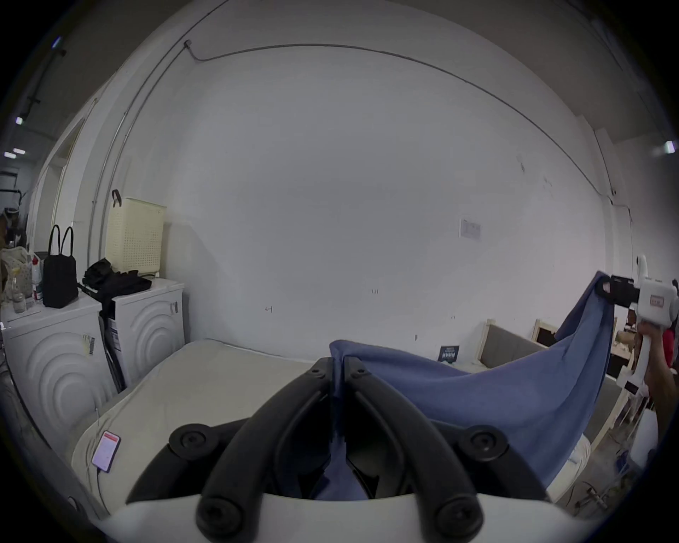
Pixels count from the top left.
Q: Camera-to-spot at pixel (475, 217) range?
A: 48.7 inches or so.
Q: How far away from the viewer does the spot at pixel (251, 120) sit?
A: Maybe 43.9 inches.
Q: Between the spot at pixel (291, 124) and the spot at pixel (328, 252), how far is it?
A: About 37.4 inches, straight-line.
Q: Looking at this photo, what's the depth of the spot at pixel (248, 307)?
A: It's roughly 47.1 inches from the lens.
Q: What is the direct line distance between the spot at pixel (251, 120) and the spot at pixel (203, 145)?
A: Estimated: 16.4 inches.
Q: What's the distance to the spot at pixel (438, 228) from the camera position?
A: It's roughly 48.2 inches from the lens.
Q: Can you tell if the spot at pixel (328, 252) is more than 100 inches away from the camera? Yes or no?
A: No
